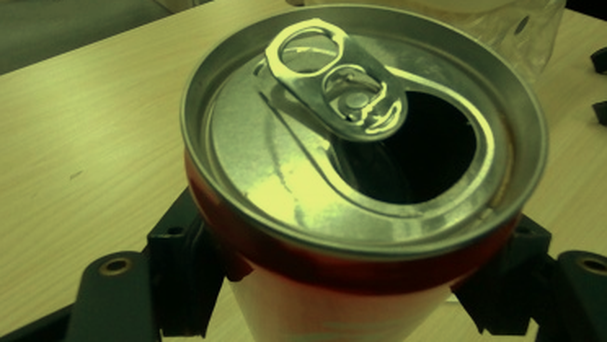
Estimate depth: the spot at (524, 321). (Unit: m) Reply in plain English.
Its depth is about 0.075 meters.
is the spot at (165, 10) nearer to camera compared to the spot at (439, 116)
Nope.
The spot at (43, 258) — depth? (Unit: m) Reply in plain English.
I'd say 0.241 meters.
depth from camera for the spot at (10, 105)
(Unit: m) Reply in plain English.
Depth: 0.350 meters.
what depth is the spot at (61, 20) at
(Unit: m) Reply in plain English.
1.863 meters.
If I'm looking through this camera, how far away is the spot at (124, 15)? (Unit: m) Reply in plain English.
Close to 1.901 meters.
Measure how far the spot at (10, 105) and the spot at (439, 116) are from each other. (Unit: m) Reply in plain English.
Estimated: 0.426 meters.
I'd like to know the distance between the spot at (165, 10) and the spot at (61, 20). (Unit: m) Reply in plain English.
Around 0.539 meters, point to point.
